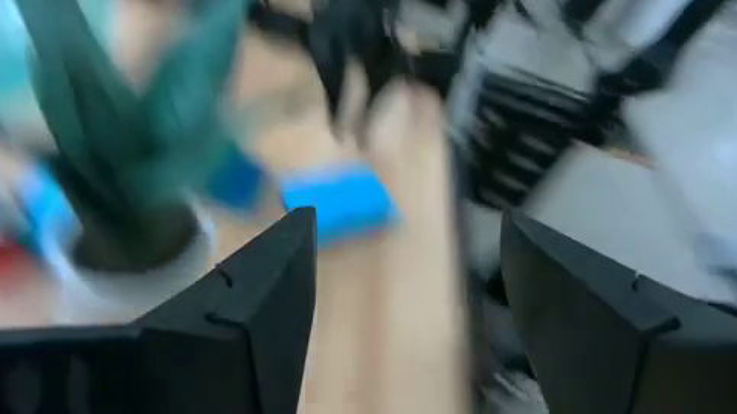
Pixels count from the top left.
> To carry the plant at [130, 156] over to the blue sponge at [339, 202], should the arm head toward the right side of the frame?
Yes.
> From the camera's view, is the claim 'the blue sponge at [339, 202] is not right of the plant at [130, 156]' mistaken?
Yes.
